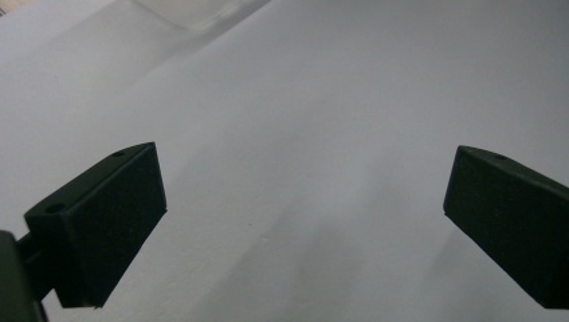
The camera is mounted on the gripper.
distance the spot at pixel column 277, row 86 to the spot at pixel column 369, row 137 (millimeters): 70
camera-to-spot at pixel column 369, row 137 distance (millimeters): 162
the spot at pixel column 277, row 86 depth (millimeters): 192
